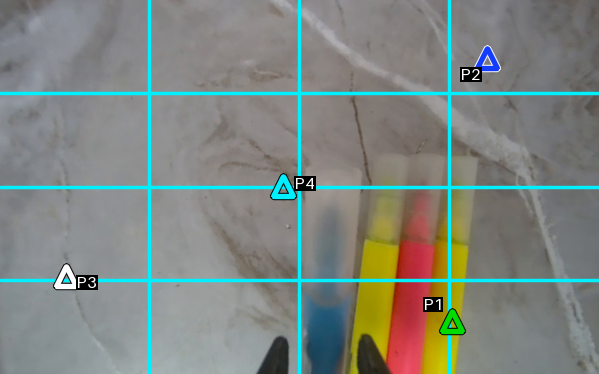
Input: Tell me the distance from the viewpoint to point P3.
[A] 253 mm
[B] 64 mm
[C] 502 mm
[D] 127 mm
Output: D
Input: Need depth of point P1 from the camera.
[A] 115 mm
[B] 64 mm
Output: A
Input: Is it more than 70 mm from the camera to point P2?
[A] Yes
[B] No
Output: A
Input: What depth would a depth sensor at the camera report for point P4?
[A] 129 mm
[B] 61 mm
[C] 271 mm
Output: A
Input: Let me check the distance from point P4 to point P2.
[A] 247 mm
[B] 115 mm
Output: B
